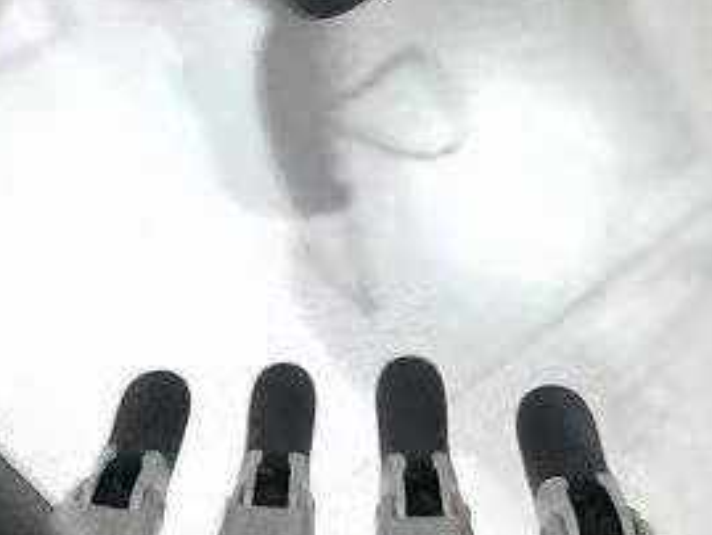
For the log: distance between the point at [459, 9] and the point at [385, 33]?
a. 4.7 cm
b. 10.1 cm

a.

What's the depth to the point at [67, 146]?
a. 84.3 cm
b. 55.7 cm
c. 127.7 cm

b.

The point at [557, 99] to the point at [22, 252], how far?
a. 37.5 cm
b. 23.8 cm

a.

